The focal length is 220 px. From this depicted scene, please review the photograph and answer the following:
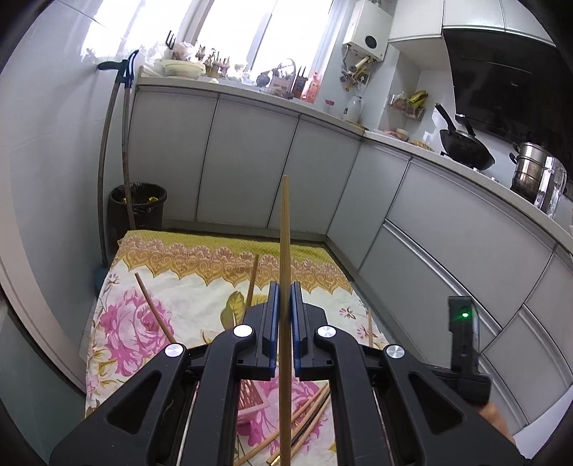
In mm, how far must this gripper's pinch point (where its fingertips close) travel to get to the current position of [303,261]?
488

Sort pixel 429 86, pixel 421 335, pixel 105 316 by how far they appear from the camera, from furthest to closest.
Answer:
pixel 429 86
pixel 421 335
pixel 105 316

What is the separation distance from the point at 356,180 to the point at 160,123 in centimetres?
104.3

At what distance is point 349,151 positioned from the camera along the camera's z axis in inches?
44.82

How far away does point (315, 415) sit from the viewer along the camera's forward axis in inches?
9.96

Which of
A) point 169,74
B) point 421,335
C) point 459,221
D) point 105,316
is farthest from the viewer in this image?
point 169,74

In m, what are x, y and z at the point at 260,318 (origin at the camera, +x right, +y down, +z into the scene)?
(-0.011, 0.036, 0.091)

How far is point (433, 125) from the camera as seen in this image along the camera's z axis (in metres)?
1.160

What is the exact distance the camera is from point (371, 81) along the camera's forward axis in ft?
4.459

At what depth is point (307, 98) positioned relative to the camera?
4.657 ft

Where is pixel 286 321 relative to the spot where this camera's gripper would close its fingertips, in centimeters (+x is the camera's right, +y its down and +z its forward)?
(0.0, 1.1, -2.0)

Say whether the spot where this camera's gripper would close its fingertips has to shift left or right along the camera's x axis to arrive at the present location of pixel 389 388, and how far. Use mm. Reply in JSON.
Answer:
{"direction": "right", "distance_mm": 33}

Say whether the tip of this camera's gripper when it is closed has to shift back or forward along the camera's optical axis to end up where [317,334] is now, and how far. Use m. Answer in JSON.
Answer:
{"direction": "back", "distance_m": 0.054}

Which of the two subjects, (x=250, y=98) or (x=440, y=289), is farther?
(x=250, y=98)

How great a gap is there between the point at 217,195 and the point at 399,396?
109.6 centimetres

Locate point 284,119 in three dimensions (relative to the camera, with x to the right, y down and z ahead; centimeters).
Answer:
(-0.9, -54.6, 94.8)

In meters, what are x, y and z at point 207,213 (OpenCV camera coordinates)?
(-0.402, -0.110, 1.078)

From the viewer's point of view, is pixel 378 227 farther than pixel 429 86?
No

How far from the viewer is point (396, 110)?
4.224 ft

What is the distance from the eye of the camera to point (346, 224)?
1.230m

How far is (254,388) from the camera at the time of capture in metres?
0.201

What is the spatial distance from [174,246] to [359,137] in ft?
3.560

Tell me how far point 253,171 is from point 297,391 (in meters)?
0.954

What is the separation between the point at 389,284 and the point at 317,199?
618 mm

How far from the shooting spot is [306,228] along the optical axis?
1.333 m

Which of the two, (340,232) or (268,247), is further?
(340,232)

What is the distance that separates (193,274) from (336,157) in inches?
38.59
